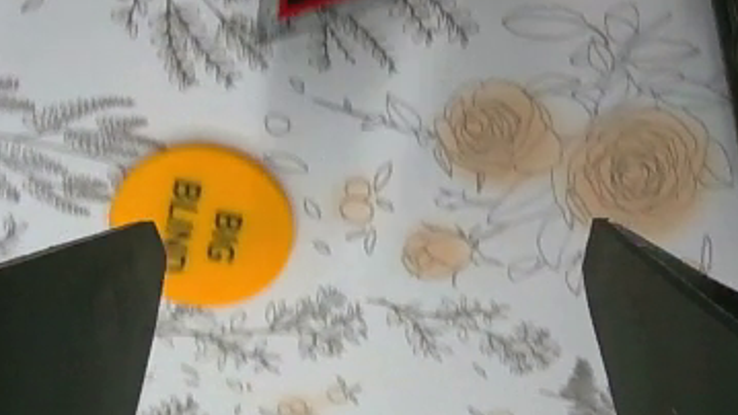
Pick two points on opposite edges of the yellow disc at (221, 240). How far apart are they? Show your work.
Actual size ≈ 4.7 cm
Endpoints: (158, 155), (259, 290)
Size in pixels = √((259 - 158)² + (290 - 155)²) = 169 px
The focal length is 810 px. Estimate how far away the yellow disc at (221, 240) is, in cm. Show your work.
Depth = focal length × actual size / size in pixels = 810 × 4.7 / 169 = 22.5 cm
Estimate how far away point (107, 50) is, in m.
0.196
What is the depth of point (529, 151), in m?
0.212
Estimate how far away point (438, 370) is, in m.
0.241
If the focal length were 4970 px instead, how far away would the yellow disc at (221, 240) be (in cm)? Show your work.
Depth = focal length × actual size / size in pixels = 4970 × 4.7 / 169 = 138.2 cm
